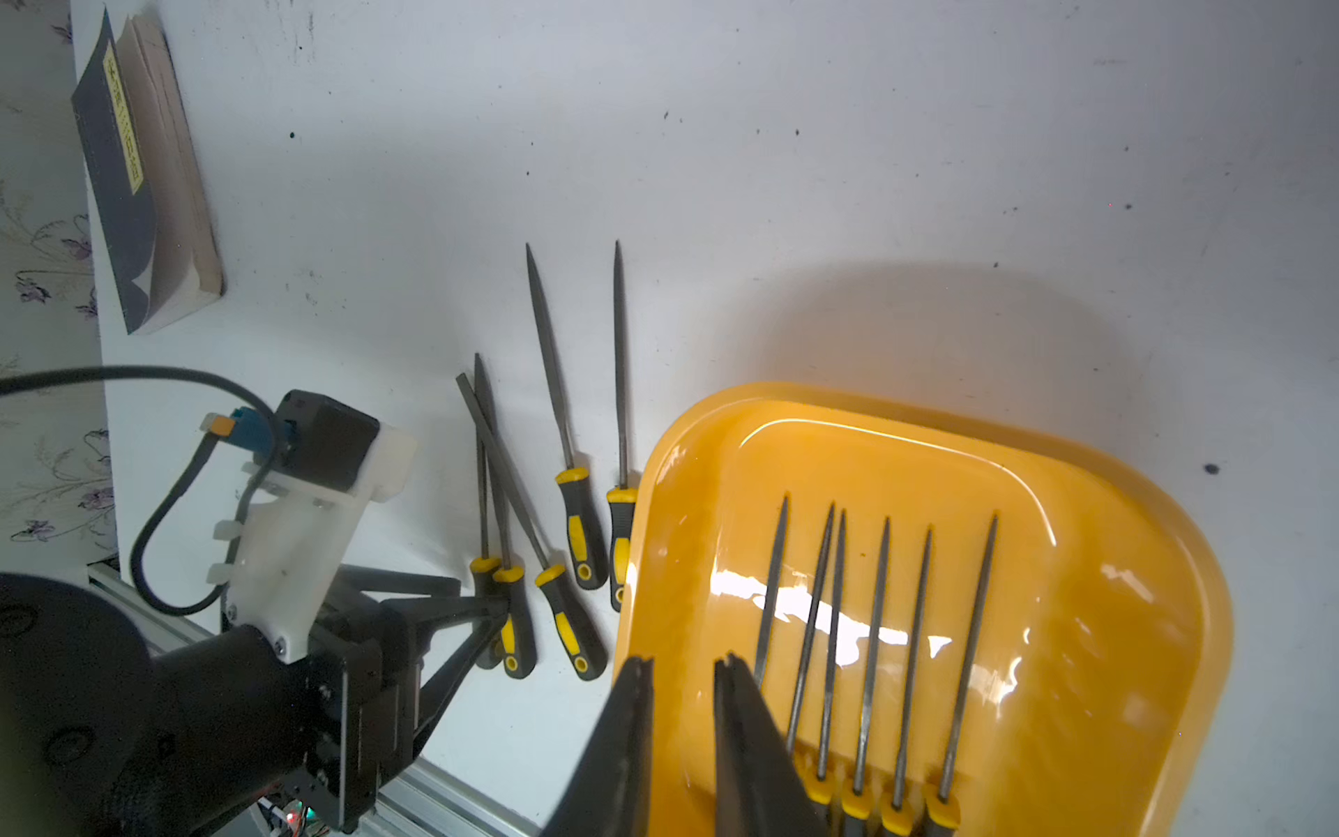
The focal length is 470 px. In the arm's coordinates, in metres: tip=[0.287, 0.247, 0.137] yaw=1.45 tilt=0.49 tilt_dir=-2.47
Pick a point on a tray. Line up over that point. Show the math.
Tray: at (1099, 672)
Where the gripper would land: (777, 499)
Gap right in the image ≈ 0.113 m
Gap up in the image ≈ -0.039 m
Image right, in the arm's axes = (cos(yaw), sin(yaw)) = (cos(1.45), sin(1.45)) = (0.121, 0.993)
Image up, in the arm's axes = (-sin(yaw), cos(yaw)) = (-0.993, 0.121)
Move = gap right × image right + gap up × image up = 0.113 × (0.121, 0.993) + (-0.039) × (-0.993, 0.121) = (0.052, 0.107) m
Goal = tip + move = (0.287, 0.247) + (0.052, 0.107) = (0.339, 0.354) m
Distance to move = √(0.052² + 0.107²) = 0.119 m
Already lined up (within 0.02 m)? 0.119 ≥ 0.02, so no
